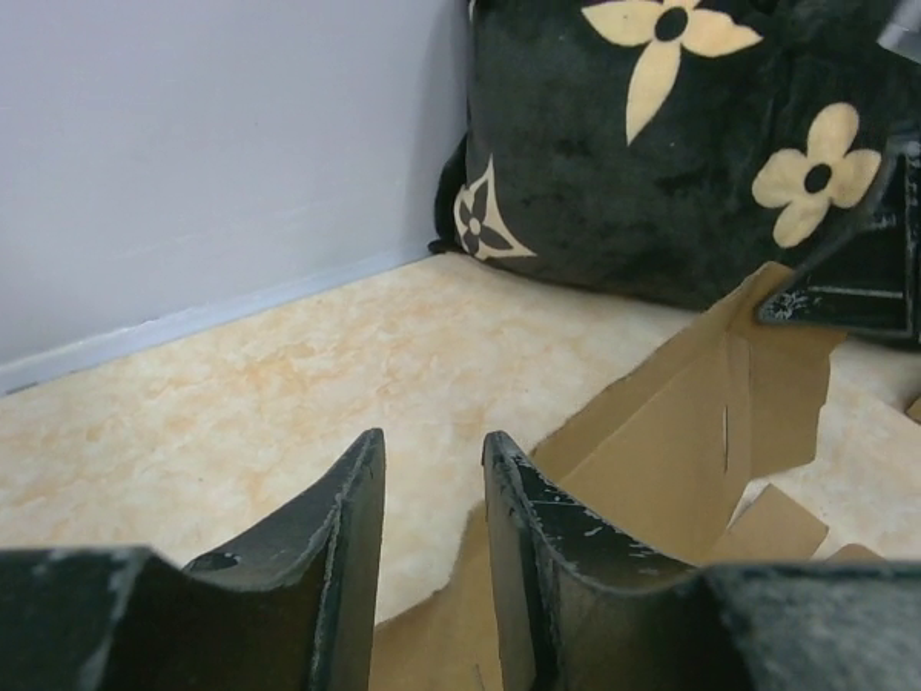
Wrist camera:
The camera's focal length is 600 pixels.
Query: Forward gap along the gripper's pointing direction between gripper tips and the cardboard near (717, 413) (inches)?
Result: ~5.9 in
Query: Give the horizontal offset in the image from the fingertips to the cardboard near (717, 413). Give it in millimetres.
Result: 181 mm to the right
